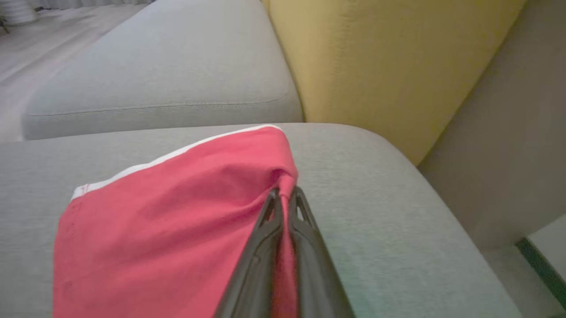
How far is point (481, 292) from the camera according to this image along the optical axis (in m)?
0.166

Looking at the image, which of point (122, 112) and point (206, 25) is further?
point (206, 25)

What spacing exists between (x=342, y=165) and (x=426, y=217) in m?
0.099

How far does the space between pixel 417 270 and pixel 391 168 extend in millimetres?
130

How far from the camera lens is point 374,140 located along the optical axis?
0.318 m

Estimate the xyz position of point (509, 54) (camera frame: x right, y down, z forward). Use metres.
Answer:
(0.383, -0.207, 0.345)

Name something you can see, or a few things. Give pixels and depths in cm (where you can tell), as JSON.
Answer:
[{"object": "yellow backrest", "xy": [375, 66], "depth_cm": 34.6}, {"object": "red garment", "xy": [177, 212]}, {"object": "grey seat cushion", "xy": [388, 212], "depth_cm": 21.2}]

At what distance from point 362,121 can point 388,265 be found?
1.015 ft

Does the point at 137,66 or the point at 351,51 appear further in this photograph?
the point at 137,66

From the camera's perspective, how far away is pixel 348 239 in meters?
0.185

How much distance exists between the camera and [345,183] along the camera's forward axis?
233 millimetres

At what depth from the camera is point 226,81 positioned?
16.99 inches

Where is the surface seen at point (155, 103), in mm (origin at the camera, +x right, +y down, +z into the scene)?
(-231, -134, 393)

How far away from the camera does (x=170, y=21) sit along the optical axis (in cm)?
64.5

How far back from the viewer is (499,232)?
489 millimetres

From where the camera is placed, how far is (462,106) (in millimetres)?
442

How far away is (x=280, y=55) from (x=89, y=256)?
58.8 centimetres
